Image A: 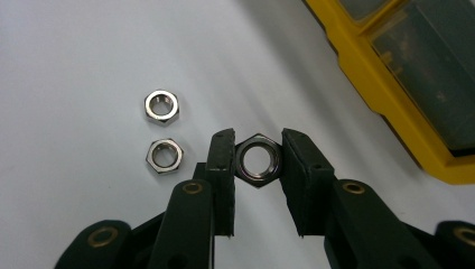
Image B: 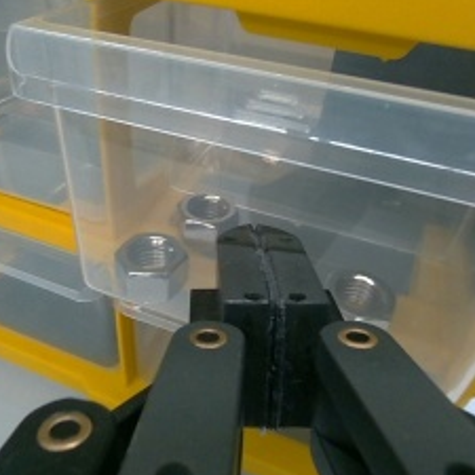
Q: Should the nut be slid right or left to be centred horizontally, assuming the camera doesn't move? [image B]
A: right
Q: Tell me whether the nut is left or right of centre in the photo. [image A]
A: left
